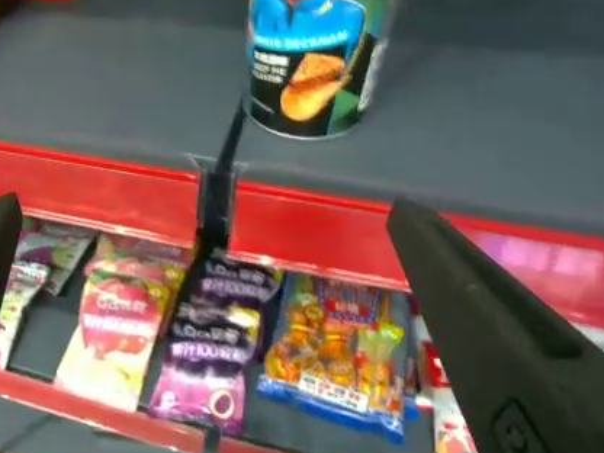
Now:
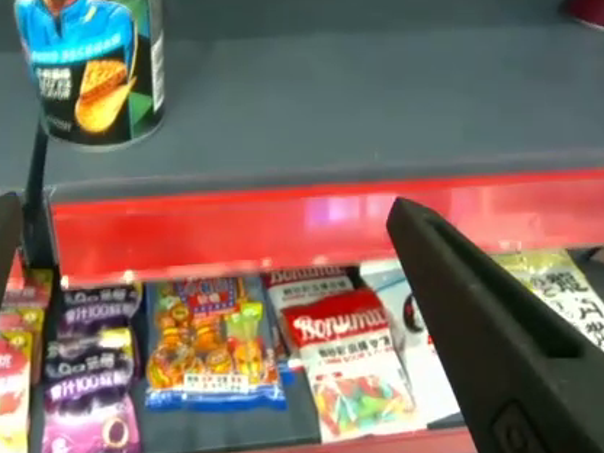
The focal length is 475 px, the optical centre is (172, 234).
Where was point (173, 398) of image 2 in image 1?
[285, 392]
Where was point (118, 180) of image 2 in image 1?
[304, 171]
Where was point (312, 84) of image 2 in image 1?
[544, 114]
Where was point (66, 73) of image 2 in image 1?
[283, 60]
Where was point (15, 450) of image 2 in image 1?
[130, 387]
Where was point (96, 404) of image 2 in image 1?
[210, 372]
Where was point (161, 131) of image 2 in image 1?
[357, 132]
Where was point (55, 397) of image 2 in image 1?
[176, 353]
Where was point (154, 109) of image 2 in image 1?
[358, 109]
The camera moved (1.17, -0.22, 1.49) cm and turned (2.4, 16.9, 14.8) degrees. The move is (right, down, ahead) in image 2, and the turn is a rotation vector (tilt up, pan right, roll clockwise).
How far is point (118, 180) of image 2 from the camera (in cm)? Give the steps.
In image 1: (304, 171)
Lens distortion: small
Corrected for the turn = (304, 171) rotated by (-2.4, -16.9, -14.8) degrees = (145, 180)
Shift in x = 145 - 118 = 27 px
Pixels from centre = 145 - 172 = -27 px
Depth = (focal length * move right - pixels from centre * move ahead) / shift = (475 * 1.17 - (-27) * 1.49) / 27 = (555.75 - (-40.23)) / 27 = 595.98 / 27 = 22.1 cm
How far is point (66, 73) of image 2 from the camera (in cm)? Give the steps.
In image 1: (283, 60)
Lens distortion: small
Corrected for the turn = (283, 60) rotated by (-2.4, -16.9, -14.8) degrees = (98, 80)
Shift in x = 98 - 66 = 32 px
Pixels from centre = 98 - 172 = -74 px
Depth = (focal length * move right - pixels from centre * move ahead) / shift = (475 * 1.17 - (-74) * 1.49) / 32 = (555.75 - (-110.26)) / 32 = 666.01 / 32 = 20.8 cm
